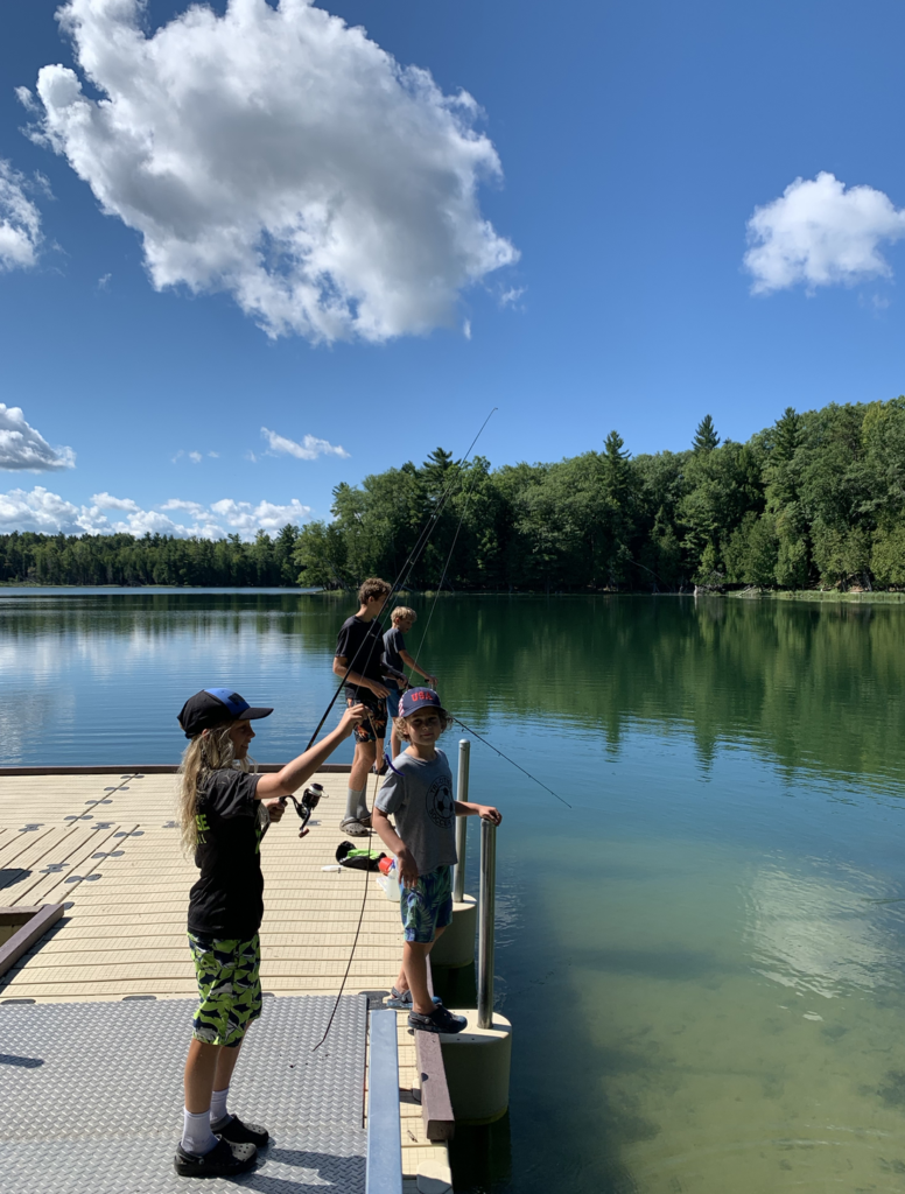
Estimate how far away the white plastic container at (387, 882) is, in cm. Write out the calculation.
Edge pixels: (387, 857), (392, 901)
Real span ≈ 28.0 cm
Span in the image = √((392 - 387)² + (901 - 857)²) = 44 px
Focal length ≈ 760 px
Distance = focal length × real span / span in the image = 760 × 28.0 / 44 = 483.6 cm
